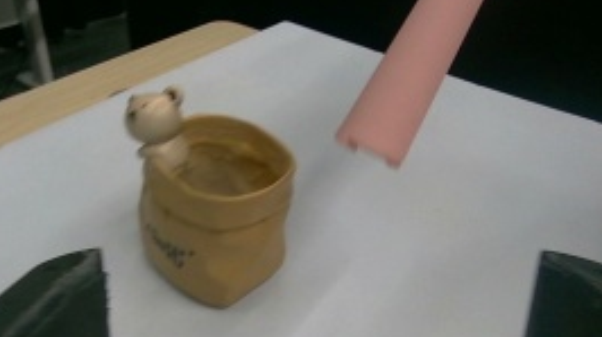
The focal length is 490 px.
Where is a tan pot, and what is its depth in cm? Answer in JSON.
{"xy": [216, 204], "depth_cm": 22.1}
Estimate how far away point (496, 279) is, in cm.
31.4
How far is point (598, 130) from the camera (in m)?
0.478
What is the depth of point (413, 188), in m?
0.376
